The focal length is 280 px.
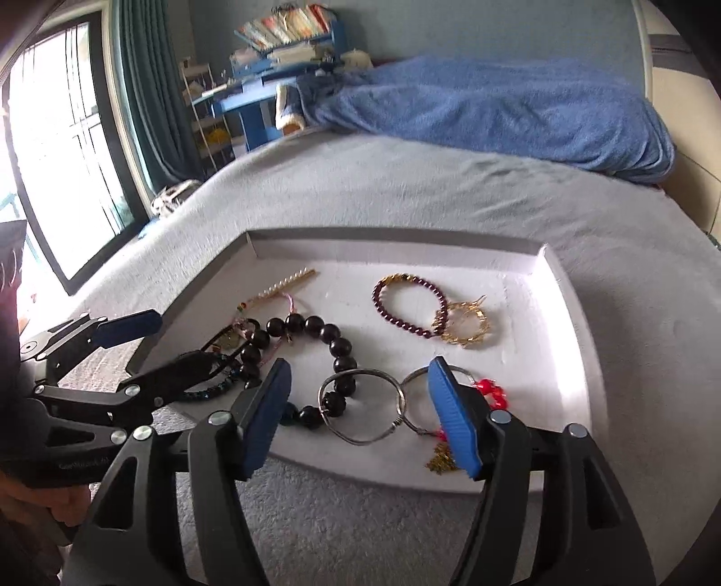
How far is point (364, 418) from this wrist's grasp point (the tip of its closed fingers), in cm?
3.8

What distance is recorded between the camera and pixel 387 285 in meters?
0.230

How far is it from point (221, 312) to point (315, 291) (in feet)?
0.292

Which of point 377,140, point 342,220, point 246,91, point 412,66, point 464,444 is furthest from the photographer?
point 246,91

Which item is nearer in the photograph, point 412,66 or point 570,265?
point 570,265

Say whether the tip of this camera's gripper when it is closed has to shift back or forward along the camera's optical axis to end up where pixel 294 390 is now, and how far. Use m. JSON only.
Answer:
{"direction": "forward", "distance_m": 0.037}

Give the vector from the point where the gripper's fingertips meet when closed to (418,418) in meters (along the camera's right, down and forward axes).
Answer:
(0.033, 0.032, 0.013)

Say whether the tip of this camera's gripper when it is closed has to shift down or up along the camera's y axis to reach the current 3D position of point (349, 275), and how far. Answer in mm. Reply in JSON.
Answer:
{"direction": "up", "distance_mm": 55}

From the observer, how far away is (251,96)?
1.148 m

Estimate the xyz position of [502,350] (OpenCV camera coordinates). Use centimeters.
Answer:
(9.8, 3.7, 16.6)

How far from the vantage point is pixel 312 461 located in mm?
130

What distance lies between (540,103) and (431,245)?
818mm

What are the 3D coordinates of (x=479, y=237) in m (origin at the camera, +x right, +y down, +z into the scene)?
(0.102, -0.048, 0.212)

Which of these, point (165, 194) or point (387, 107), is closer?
point (387, 107)

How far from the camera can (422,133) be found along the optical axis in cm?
71.7

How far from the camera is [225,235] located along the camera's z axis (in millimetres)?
356

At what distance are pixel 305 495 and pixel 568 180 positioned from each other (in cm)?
66.3

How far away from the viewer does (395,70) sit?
861 millimetres

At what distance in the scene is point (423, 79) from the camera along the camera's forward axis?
2.569ft

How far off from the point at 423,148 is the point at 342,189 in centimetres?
35.8

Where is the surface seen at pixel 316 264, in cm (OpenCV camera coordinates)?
(-4.0, -3.0, 26.5)

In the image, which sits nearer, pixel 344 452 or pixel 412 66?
pixel 344 452

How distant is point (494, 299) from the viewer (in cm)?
20.0

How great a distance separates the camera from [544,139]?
557 mm

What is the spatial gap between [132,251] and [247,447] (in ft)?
1.578

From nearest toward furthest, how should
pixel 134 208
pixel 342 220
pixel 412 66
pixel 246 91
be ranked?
1. pixel 342 220
2. pixel 412 66
3. pixel 246 91
4. pixel 134 208

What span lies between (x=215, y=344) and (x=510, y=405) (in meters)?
0.214
